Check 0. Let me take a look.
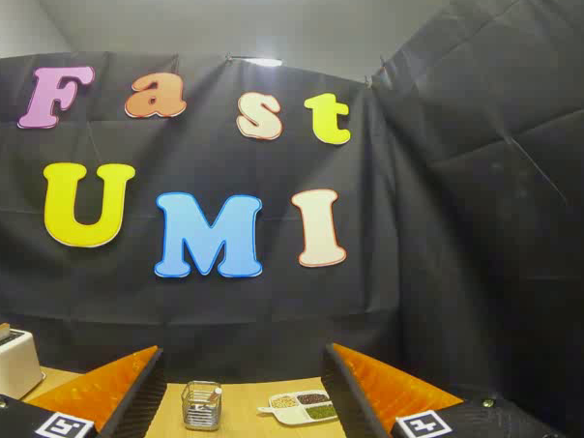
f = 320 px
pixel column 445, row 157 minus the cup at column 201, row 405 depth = 0.354 metres
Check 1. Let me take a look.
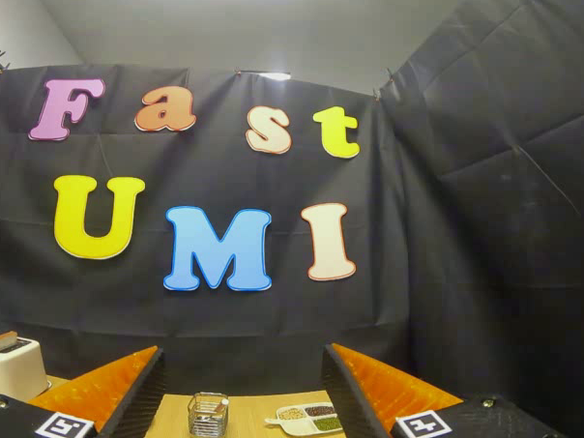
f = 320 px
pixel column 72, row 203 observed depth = 0.852 metres
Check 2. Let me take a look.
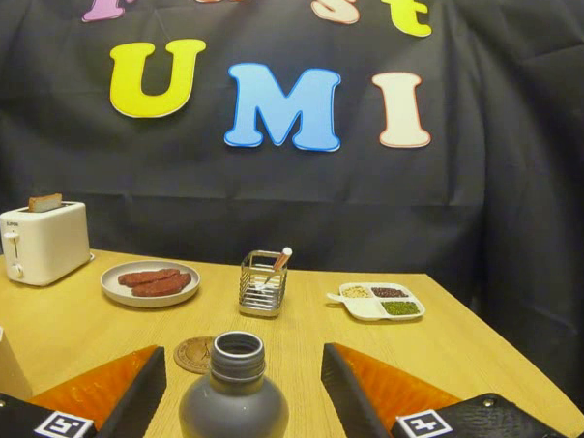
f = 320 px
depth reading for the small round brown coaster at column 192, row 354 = 0.359 metres
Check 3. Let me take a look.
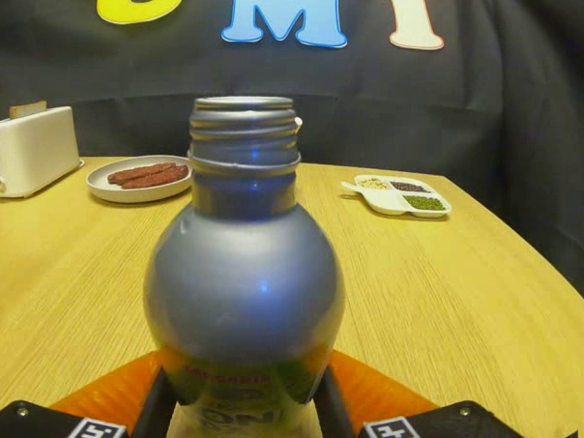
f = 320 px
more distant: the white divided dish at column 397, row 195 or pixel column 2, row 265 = The white divided dish at column 397, row 195
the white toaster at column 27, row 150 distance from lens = 0.409 metres
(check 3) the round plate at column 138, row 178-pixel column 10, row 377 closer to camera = Pixel column 10, row 377
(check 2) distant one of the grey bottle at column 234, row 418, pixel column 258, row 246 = Pixel column 258, row 246
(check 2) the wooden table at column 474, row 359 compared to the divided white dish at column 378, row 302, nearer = The wooden table
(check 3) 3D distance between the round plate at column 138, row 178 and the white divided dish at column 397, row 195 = 0.429 metres
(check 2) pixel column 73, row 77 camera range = 0.784 metres
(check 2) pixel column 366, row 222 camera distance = 0.837 metres
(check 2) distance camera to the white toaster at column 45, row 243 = 0.485 metres
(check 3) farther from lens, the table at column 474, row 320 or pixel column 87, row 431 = The table at column 474, row 320
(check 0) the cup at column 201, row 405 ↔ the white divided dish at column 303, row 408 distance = 0.218 metres
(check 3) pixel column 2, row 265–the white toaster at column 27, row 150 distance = 0.290 metres
